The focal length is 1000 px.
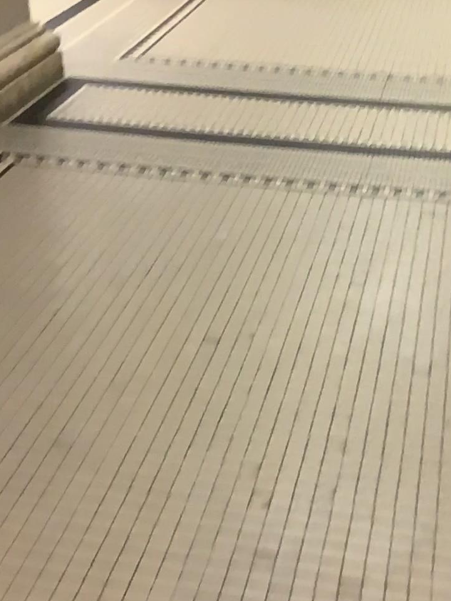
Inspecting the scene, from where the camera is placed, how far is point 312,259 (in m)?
3.13

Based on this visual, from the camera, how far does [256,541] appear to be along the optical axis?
201 centimetres

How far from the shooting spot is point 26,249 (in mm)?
3212

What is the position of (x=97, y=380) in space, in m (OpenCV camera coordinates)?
(-0.32, 0.20, 2.53)

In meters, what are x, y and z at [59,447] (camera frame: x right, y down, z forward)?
(-0.38, 0.33, 2.30)

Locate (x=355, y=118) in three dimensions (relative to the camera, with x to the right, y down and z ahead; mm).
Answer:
(567, -796, 4339)

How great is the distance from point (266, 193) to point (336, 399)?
4.33ft

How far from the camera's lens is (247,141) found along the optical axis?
4.06m

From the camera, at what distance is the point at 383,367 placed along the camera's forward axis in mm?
2579

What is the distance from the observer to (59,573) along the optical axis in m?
1.95

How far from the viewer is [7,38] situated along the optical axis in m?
4.40

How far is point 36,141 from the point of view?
410 cm

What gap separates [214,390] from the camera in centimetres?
249
